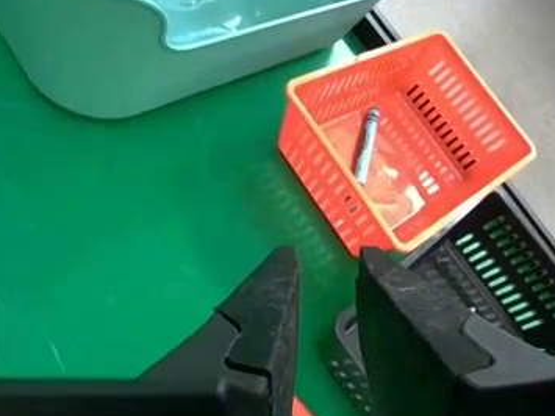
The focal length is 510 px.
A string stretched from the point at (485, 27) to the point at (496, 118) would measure 1.979 m.
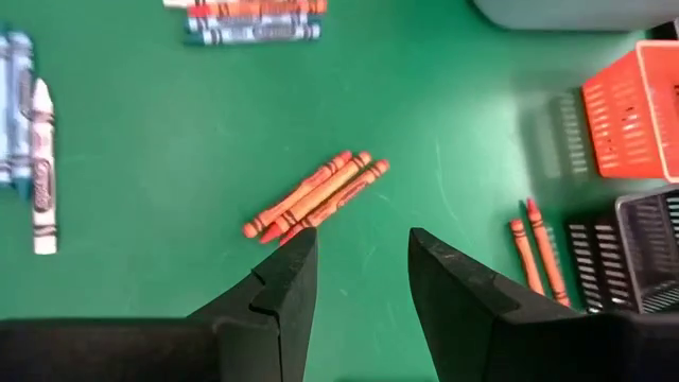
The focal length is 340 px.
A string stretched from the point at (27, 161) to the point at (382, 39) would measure 0.235 m.
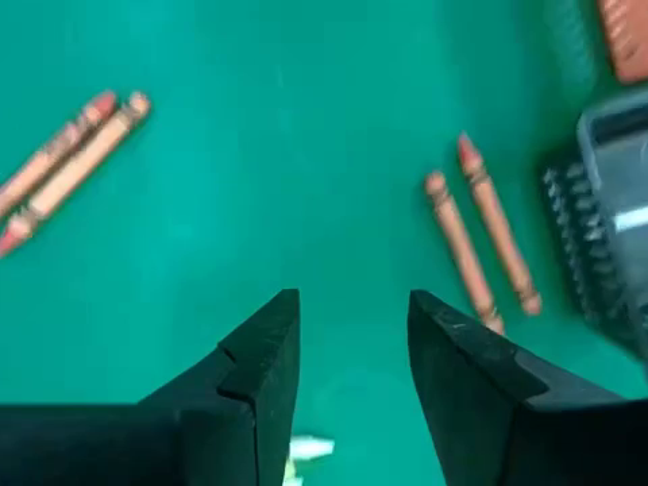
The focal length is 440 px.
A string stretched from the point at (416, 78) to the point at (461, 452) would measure 0.178 m.
